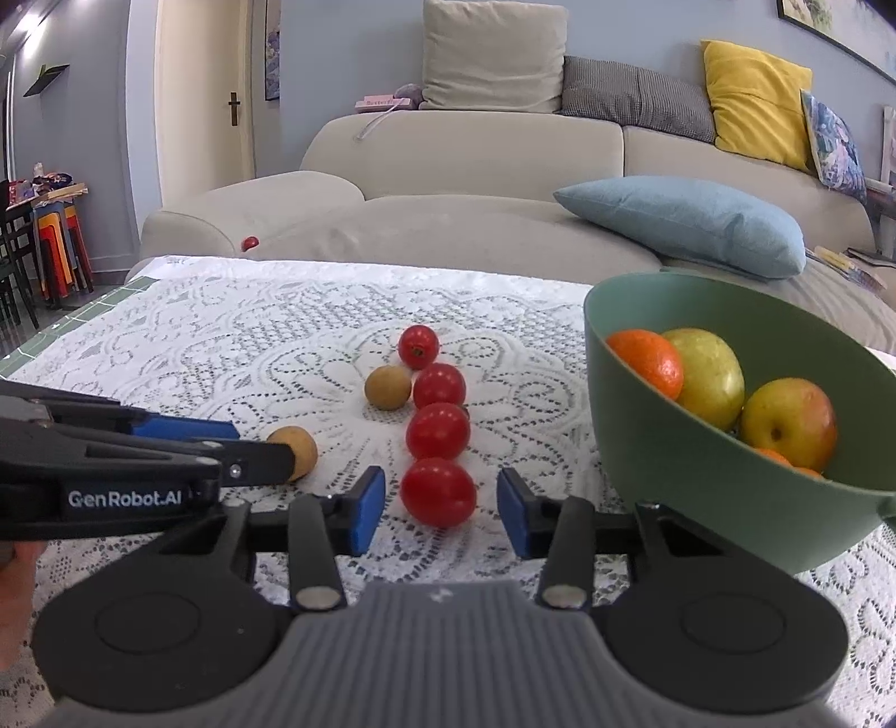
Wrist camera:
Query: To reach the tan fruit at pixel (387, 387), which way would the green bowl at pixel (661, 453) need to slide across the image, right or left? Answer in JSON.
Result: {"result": "left"}
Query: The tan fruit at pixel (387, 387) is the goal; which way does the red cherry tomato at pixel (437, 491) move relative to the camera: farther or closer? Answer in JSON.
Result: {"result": "farther"}
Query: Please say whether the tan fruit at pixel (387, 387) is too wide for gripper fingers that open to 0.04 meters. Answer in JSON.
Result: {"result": false}
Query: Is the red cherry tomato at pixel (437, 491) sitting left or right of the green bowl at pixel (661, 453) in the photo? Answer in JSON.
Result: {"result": "left"}
